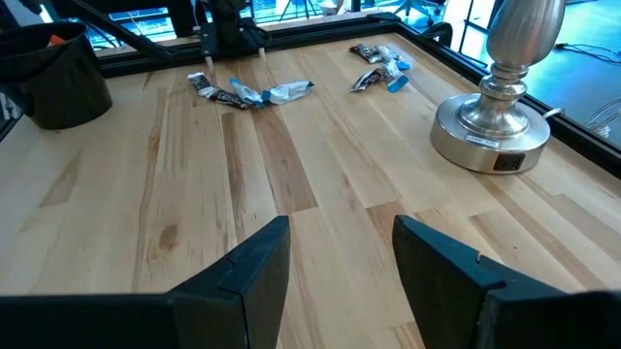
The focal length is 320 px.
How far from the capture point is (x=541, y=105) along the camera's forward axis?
1.393 feet

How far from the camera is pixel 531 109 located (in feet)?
1.27

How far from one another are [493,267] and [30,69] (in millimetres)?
560

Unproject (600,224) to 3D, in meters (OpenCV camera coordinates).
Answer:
(0.271, 0.048, 0.297)

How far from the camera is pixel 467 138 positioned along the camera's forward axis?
353 millimetres

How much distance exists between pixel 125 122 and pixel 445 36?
61.0cm

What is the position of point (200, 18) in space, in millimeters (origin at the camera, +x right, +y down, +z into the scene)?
(-290, -388, 778)

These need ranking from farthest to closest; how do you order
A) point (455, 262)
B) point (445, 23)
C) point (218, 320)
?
point (445, 23)
point (455, 262)
point (218, 320)

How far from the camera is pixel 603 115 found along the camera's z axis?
6.123ft

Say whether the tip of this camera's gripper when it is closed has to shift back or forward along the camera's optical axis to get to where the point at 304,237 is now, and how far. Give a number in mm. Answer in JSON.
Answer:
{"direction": "forward", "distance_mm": 195}

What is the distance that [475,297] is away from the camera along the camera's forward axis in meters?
0.06

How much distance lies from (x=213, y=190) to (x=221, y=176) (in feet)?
0.07

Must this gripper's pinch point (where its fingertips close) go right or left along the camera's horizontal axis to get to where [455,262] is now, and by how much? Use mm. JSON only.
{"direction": "right", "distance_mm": 21}

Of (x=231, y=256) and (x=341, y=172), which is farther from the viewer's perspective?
(x=341, y=172)

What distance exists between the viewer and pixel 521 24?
0.29m

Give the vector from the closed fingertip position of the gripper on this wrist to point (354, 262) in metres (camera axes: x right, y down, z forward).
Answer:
(0.024, 0.060, 0.171)

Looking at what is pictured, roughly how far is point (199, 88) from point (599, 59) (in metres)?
3.15

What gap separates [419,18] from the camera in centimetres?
334.6

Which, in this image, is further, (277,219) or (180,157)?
(180,157)

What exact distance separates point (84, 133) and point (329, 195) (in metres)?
0.39

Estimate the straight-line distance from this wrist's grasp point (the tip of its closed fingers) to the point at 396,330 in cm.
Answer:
16.8

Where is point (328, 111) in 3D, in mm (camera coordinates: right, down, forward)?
(18, -96, 474)

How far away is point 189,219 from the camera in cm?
32.7

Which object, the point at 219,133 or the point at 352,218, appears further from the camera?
the point at 219,133

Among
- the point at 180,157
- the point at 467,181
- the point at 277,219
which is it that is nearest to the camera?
the point at 277,219

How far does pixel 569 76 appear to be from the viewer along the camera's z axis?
226.8cm

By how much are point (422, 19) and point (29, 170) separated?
3.67m
